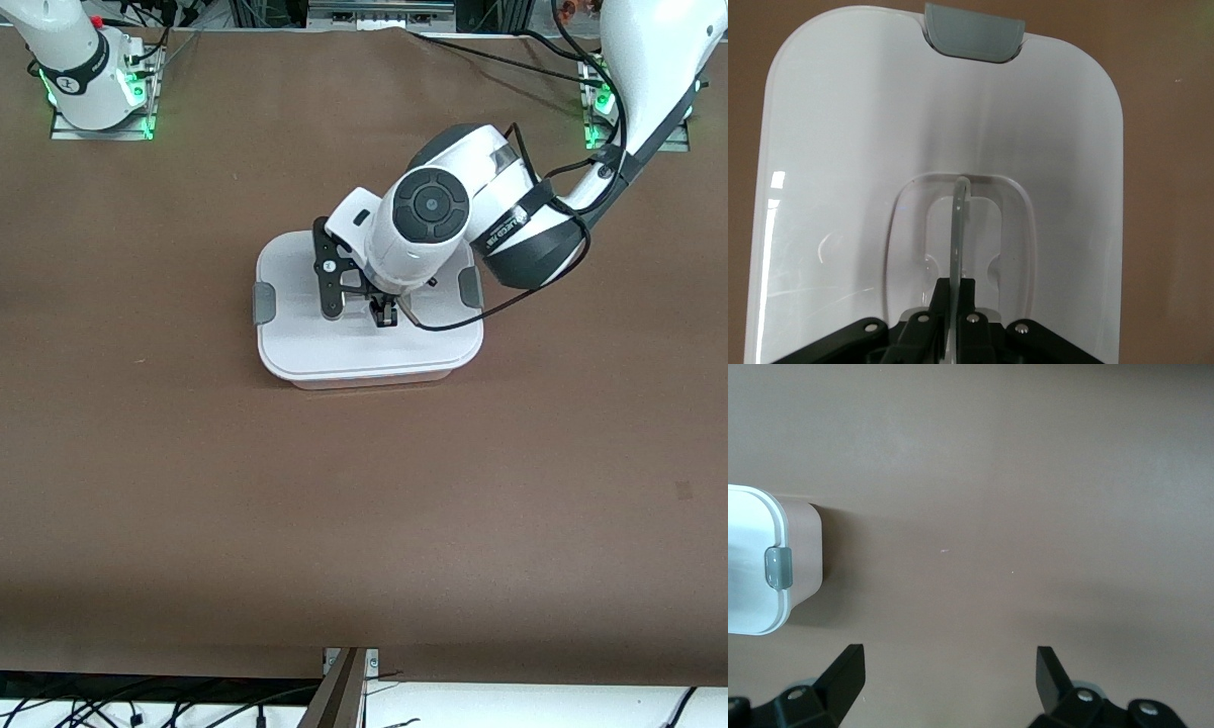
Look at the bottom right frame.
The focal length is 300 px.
fingers to the grey clip located at (778, 568) how far
Use centimetres. Digits only. -> 39.5
